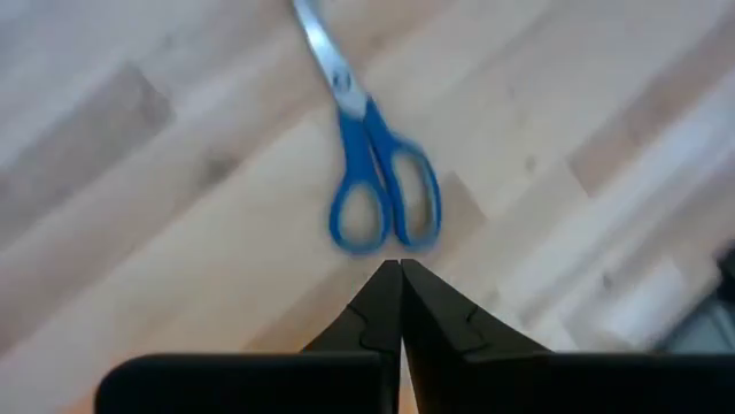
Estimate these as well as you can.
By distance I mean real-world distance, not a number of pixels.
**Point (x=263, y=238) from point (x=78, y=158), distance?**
11.2 cm

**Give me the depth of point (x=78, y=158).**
20.9 cm

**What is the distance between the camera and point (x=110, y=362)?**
22.8 cm

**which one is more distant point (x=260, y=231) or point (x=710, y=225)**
Point (x=710, y=225)

